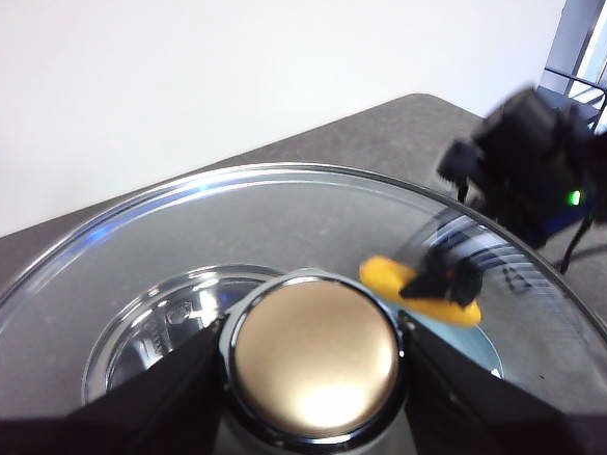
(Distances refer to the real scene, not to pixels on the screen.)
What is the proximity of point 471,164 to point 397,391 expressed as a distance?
1.024ft

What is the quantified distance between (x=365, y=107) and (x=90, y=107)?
0.649 metres

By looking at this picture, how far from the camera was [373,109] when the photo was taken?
1.176 m

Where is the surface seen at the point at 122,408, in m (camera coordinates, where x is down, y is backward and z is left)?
(0.031, -0.082, 0.031)

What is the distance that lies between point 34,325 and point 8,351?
0.038ft

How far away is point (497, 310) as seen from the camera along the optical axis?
210 millimetres

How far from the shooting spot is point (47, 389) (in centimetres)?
16.3

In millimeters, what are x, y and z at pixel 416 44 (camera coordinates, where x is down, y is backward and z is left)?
(-450, -1160, -278)

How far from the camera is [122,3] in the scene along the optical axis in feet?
2.296

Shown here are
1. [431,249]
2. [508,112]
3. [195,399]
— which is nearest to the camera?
[195,399]

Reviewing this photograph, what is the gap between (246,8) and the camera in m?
0.827

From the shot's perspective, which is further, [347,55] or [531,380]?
[347,55]

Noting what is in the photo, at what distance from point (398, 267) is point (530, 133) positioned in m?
0.180

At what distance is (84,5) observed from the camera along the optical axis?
67.2cm

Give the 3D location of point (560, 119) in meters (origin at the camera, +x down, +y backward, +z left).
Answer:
(-0.078, -0.342, -0.187)

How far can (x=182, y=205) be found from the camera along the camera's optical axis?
0.206 meters

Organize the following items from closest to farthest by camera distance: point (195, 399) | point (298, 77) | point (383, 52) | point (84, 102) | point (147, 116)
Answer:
point (195, 399)
point (84, 102)
point (147, 116)
point (298, 77)
point (383, 52)

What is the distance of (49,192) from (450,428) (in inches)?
32.57

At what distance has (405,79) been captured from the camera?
3.962ft

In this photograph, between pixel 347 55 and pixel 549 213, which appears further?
pixel 347 55

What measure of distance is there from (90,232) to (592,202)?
1.106 ft

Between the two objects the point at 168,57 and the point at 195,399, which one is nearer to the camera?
the point at 195,399

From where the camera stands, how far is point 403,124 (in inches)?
43.84
